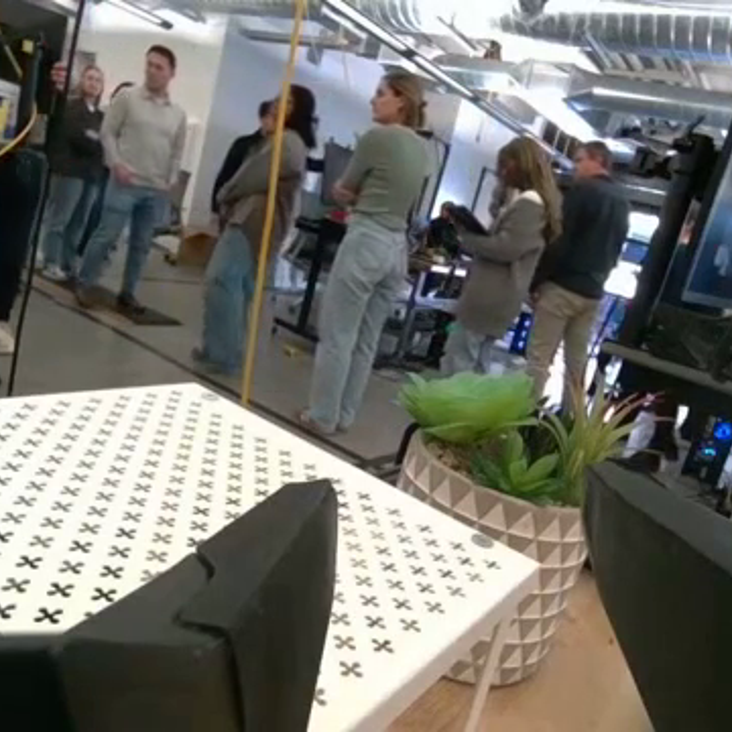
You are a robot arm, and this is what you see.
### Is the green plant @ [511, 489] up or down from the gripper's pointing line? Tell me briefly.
You'd move down.

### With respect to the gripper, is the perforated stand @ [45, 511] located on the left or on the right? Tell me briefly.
Left, judging by the image.

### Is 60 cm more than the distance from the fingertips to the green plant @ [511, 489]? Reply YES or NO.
YES.

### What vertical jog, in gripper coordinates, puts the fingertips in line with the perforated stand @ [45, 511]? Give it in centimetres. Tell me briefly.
It's 5.8 cm down.

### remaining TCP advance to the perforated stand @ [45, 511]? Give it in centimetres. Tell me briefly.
About 8.5 cm along the axis.

